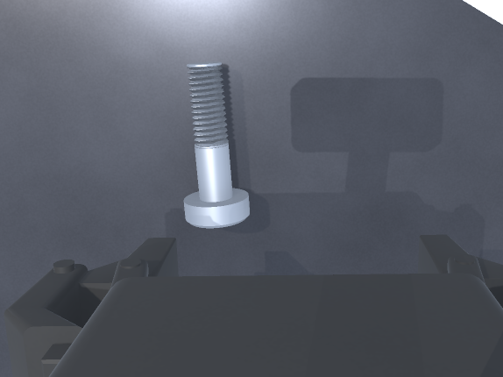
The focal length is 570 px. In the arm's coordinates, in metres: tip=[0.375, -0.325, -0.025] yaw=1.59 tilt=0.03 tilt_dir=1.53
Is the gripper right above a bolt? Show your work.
Bolt: pixel (212, 154)
Spot straight below the gripper: (292, 205)
Gap right in the picture ≈ -0.028 m
Gap up in the picture ≈ 0.025 m
Picture right, in the arm's axes = (cos(yaw), sin(yaw)) = (cos(1.59), sin(1.59)) = (-0.019, 1.000)
Picture up, in the arm's axes = (-sin(yaw), cos(yaw)) = (-1.000, -0.019)
Move = gap right × picture right + gap up × picture up = -0.028 × (-0.019, 1.000) + 0.025 × (-1.000, -0.019) = (-0.024, -0.028) m
Target = tip + move = (0.375, -0.325) + (-0.024, -0.028) = (0.351, -0.353) m
Length of the move = √((-0.024)² + (-0.028)²) = 0.037 m
Lined up (within 0.02 m)? 0.037 ≥ 0.02, so no
